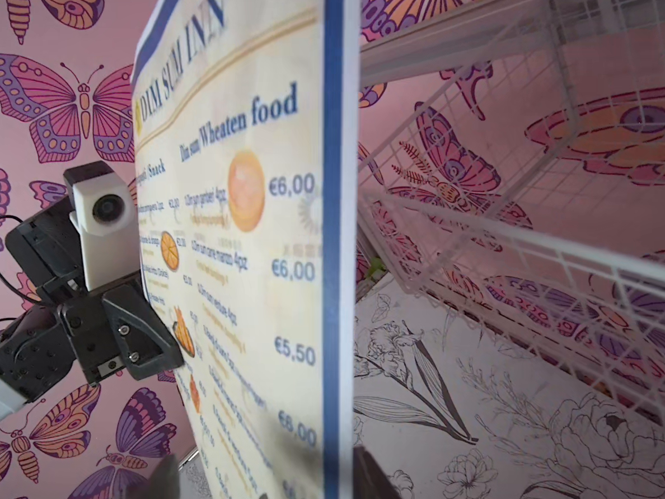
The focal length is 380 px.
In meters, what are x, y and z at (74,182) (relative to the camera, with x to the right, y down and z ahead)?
(-0.165, -0.041, 0.218)

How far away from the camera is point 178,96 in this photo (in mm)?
126

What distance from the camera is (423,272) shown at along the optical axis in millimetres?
683

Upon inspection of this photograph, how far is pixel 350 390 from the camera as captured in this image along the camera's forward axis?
0.08 meters

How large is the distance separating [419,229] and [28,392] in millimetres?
570

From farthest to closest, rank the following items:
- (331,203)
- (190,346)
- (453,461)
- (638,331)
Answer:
(453,461), (638,331), (190,346), (331,203)

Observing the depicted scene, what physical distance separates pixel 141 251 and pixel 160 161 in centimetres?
9.3

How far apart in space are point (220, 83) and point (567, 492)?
0.50 meters

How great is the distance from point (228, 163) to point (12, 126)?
66.3cm

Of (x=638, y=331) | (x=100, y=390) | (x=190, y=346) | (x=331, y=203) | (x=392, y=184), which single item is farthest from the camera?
(x=100, y=390)

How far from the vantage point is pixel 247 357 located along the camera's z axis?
11.5cm

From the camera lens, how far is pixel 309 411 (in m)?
0.09

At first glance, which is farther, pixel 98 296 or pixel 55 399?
pixel 55 399

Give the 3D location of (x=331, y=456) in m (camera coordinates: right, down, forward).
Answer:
(-0.001, 0.044, 0.086)

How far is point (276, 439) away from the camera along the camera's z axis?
0.11 metres

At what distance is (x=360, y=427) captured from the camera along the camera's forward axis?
0.59m

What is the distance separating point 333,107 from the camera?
0.06m

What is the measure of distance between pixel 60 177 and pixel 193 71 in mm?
625

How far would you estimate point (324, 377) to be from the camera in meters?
0.08

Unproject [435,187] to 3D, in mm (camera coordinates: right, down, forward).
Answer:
(129, -76, 533)

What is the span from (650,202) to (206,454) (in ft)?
1.15

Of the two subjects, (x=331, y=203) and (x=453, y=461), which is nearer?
(x=331, y=203)

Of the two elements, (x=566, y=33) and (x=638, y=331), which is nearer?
(x=566, y=33)
